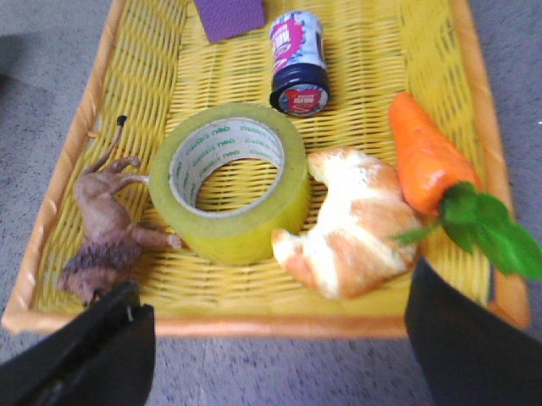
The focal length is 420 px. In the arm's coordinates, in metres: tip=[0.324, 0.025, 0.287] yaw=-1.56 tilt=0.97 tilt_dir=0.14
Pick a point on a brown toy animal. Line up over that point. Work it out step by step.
Brown toy animal: at (106, 257)
Spot straight below the gripper: (334, 401)
Gap right in the picture ≈ -0.132 m
Gap up in the picture ≈ 0.079 m
Picture right, in the arm's axes = (cos(yaw), sin(yaw)) = (cos(-1.56), sin(-1.56)) = (0.011, -1.000)
Picture up, in the arm's axes = (-sin(yaw), cos(yaw)) = (1.000, 0.011)
Move = gap right × picture right + gap up × picture up = -0.132 × (0.011, -1.000) + 0.079 × (1.000, 0.011) = (0.078, 0.133) m
New position = tip + move = (0.324, 0.025) + (0.078, 0.133) = (0.402, 0.158) m
Distance to move = √(0.078² + 0.133²) = 0.154 m
Already lined up (within 0.02 m)? 0.154 ≥ 0.02, so no
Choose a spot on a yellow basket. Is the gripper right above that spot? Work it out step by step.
Yellow basket: at (158, 72)
Spot straight below the gripper: (334, 401)
Gap right in the picture ≈ -0.133 m
Gap up in the picture ≈ 0.280 m
Picture right, in the arm's axes = (cos(yaw), sin(yaw)) = (cos(-1.56), sin(-1.56)) = (0.011, -1.000)
Picture up, in the arm's axes = (-sin(yaw), cos(yaw)) = (1.000, 0.011)
Move = gap right × picture right + gap up × picture up = -0.133 × (0.011, -1.000) + 0.280 × (1.000, 0.011) = (0.279, 0.136) m
New position = tip + move = (0.324, 0.025) + (0.279, 0.136) = (0.603, 0.161) m
Distance to move = √(0.279² + 0.136²) = 0.310 m
Lined up (within 0.02 m)? 0.310 ≥ 0.02, so no
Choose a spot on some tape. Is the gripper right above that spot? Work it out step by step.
Tape: at (223, 134)
Spot straight below the gripper: (334, 401)
Gap right in the picture ≈ -0.062 m
Gap up in the picture ≈ 0.179 m
Picture right, in the arm's axes = (cos(yaw), sin(yaw)) = (cos(-1.56), sin(-1.56)) = (0.011, -1.000)
Picture up, in the arm's axes = (-sin(yaw), cos(yaw)) = (1.000, 0.011)
Move = gap right × picture right + gap up × picture up = -0.062 × (0.011, -1.000) + 0.179 × (1.000, 0.011) = (0.178, 0.064) m
New position = tip + move = (0.324, 0.025) + (0.178, 0.064) = (0.502, 0.089) m
Distance to move = √(0.178² + 0.064²) = 0.189 m
Lined up (within 0.02 m)? 0.189 ≥ 0.02, so no
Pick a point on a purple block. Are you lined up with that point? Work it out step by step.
Purple block: at (226, 19)
Spot straight below the gripper: (334, 401)
Gap right in the picture ≈ -0.065 m
Gap up in the picture ≈ 0.324 m
Picture right, in the arm's axes = (cos(yaw), sin(yaw)) = (cos(-1.56), sin(-1.56)) = (0.011, -1.000)
Picture up, in the arm's axes = (-sin(yaw), cos(yaw)) = (1.000, 0.011)
Move = gap right × picture right + gap up × picture up = -0.065 × (0.011, -1.000) + 0.324 × (1.000, 0.011) = (0.323, 0.069) m
New position = tip + move = (0.324, 0.025) + (0.323, 0.069) = (0.647, 0.094) m
Distance to move = √(0.323² + 0.069²) = 0.330 m
Lined up (within 0.02 m)? 0.330 ≥ 0.02, so no
